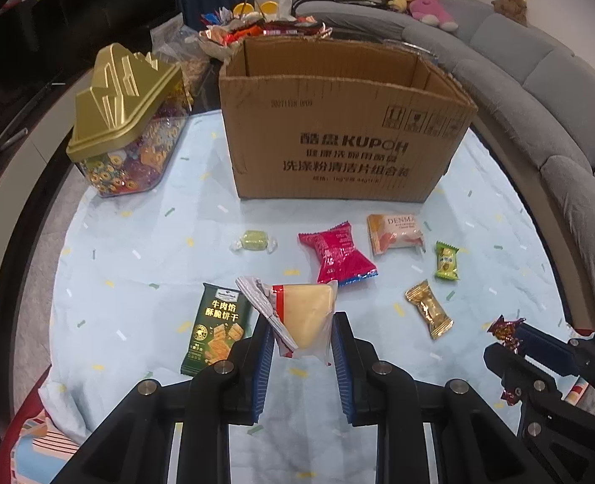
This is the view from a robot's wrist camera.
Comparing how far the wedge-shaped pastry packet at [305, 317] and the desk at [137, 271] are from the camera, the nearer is the wedge-shaped pastry packet.
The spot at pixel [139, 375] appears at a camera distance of 7.4 inches.
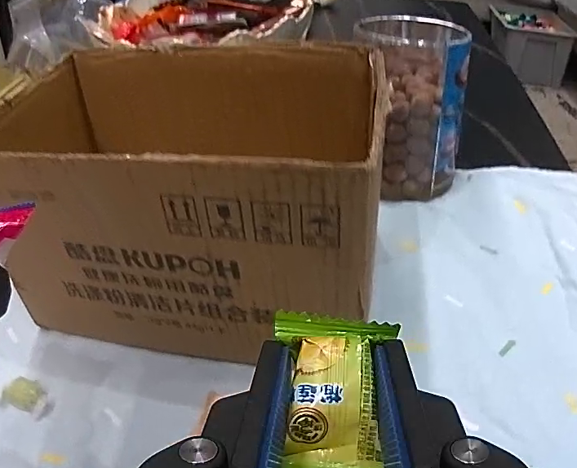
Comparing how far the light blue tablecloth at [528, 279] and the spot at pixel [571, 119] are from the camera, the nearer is the light blue tablecloth at [528, 279].
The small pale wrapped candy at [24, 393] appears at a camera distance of 11.1 inches.
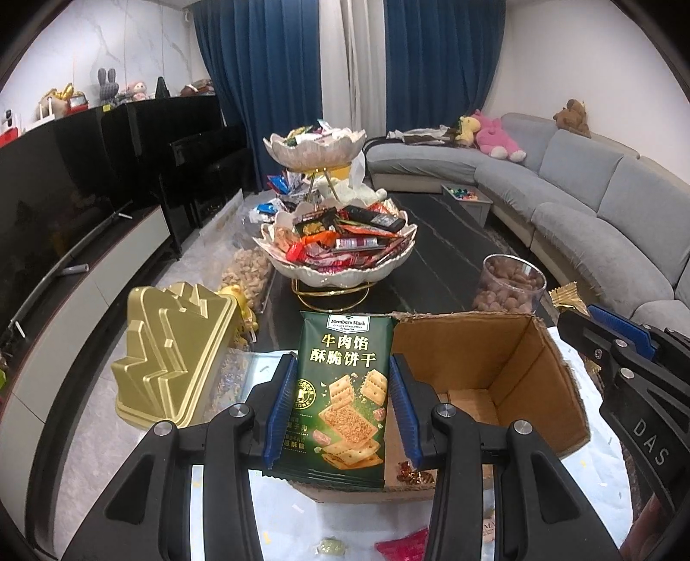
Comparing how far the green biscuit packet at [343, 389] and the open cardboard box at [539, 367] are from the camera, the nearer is the green biscuit packet.
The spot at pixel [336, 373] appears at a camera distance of 4.5 inches.
